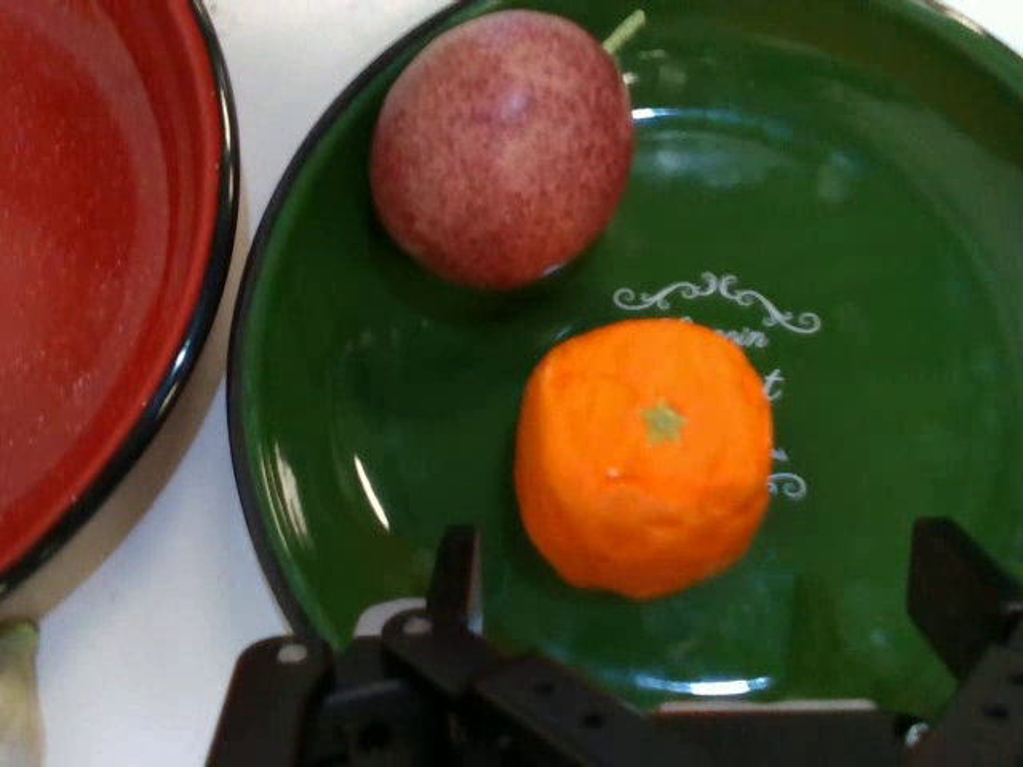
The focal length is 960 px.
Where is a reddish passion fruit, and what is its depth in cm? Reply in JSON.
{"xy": [501, 144], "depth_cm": 21.2}
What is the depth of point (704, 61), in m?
0.269
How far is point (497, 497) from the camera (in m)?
0.247
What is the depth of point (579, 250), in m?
0.237
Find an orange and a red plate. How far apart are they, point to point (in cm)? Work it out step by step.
Orange: at (643, 454), depth ≈ 20.1 cm
Red plate: at (80, 242), depth ≈ 27.1 cm
Difference across the image ≈ 15.7 cm
Depth difference = 27.1 - 20.1 = 7.0 cm
Distance = sqrt(difference across the image^2 + depth difference^2) = sqrt(15.7^2 + 7.0^2) = 17.2 cm
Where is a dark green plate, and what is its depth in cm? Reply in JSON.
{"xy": [895, 192], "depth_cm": 26.4}
